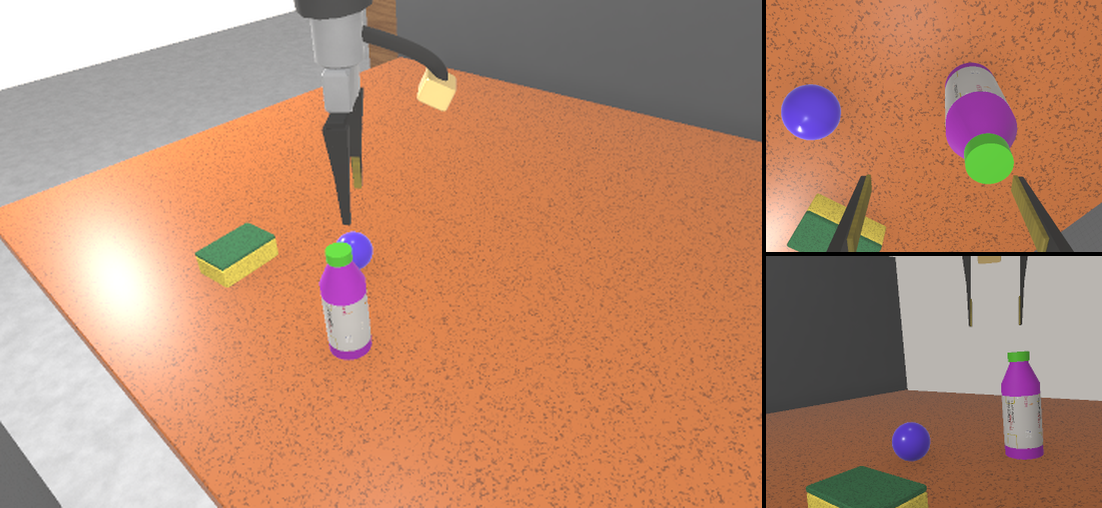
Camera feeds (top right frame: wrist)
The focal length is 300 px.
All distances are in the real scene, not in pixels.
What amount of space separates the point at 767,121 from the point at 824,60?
0.347 feet

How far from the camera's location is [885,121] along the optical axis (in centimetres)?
33.9

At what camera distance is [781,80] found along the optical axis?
1.051 feet

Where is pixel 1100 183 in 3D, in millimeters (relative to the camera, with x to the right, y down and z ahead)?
(204, 70, 367)

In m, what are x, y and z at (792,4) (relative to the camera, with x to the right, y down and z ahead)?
(-0.137, -0.117, 0.286)

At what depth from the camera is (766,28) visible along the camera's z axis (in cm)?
29.7

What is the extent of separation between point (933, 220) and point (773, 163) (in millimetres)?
217

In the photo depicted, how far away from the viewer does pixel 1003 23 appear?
0.29 metres

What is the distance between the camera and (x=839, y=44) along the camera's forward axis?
302mm

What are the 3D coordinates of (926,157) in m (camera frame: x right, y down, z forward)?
(-0.008, 0.038, 0.358)

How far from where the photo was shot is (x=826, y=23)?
0.962 ft

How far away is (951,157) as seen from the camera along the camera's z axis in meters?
0.36

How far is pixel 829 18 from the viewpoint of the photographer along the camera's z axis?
0.955ft

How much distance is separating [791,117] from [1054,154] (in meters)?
0.29

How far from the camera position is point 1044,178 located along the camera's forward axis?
36.6 centimetres
